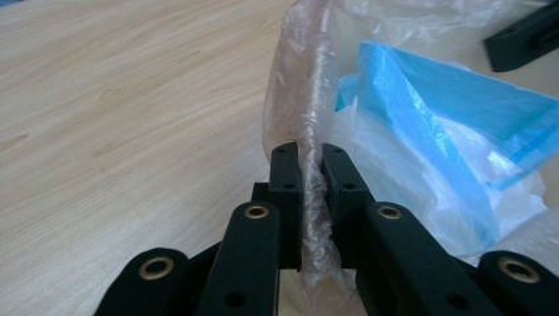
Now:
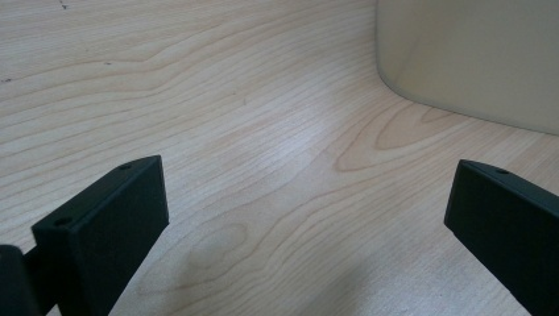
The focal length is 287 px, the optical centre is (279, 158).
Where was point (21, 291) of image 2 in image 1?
on the gripper
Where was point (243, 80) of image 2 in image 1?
out of view
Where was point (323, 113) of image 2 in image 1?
out of view
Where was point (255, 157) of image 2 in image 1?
out of view
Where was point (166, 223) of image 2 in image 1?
on the gripper
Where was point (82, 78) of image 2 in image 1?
out of view
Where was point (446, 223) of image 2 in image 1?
on the gripper
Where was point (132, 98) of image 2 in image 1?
out of view
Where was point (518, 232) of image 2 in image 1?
on the gripper
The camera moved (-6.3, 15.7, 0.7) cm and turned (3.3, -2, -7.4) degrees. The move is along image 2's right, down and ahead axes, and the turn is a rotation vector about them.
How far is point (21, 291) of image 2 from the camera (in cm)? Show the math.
In image 1: it moves with the camera, so can't triangulate
Depth ≈ 4.5 cm
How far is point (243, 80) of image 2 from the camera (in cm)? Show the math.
In image 1: out of view, so can't triangulate
Depth ≈ 17.0 cm
